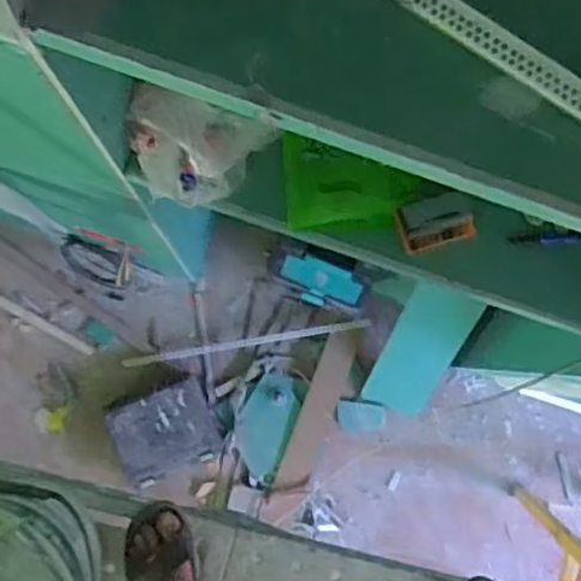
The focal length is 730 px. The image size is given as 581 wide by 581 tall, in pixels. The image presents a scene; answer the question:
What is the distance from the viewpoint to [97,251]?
222.0cm

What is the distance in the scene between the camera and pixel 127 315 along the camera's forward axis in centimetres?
249.3

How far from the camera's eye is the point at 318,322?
101.25 inches

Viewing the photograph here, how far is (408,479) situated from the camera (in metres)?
2.41

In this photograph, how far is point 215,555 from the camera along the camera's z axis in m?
1.17

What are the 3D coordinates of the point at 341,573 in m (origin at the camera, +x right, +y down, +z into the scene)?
(0.082, 0.454, 1.180)

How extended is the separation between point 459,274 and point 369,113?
0.45 metres

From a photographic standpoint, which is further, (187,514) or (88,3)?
(187,514)

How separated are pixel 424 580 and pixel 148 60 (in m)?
0.98

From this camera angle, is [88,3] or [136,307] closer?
[88,3]

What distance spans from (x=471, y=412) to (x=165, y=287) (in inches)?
43.64

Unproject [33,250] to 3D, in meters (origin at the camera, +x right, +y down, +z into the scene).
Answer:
(-0.829, -0.130, 2.400)

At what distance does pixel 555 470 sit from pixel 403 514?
549mm

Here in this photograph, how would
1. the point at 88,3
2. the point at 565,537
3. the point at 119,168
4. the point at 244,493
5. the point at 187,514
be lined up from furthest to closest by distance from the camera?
the point at 244,493
the point at 565,537
the point at 187,514
the point at 119,168
the point at 88,3

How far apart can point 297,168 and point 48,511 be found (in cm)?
57.5

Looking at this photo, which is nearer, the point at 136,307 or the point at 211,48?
the point at 211,48

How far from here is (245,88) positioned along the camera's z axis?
0.53 meters

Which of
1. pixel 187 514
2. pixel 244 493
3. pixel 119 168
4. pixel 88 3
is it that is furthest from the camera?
pixel 244 493

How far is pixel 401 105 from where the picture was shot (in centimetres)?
55.3

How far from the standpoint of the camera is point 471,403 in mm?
2429

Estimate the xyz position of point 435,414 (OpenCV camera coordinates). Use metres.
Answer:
(0.482, 0.410, 2.422)

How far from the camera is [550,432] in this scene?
8.157 ft

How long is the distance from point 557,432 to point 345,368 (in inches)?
29.97
